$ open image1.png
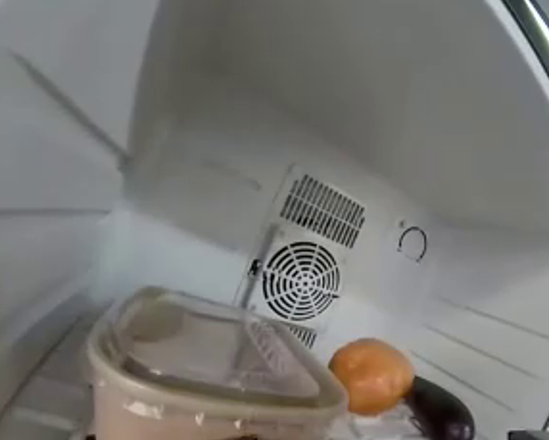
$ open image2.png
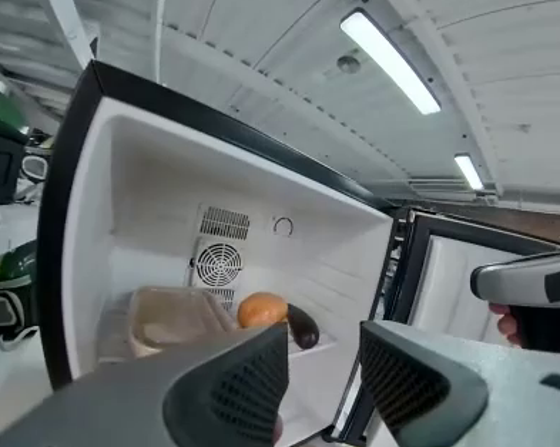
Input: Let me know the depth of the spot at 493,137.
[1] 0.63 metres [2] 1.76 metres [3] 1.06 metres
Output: 2
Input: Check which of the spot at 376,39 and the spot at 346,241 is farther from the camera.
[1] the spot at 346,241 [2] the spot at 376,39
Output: 2
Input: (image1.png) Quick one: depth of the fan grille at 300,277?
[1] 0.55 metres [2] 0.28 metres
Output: 2
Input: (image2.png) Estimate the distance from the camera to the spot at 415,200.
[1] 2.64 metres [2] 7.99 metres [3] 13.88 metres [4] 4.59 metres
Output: 4
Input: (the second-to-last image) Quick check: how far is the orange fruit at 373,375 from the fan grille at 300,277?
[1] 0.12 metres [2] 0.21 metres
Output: 1
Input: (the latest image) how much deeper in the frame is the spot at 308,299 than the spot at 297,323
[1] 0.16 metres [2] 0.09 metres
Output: 2
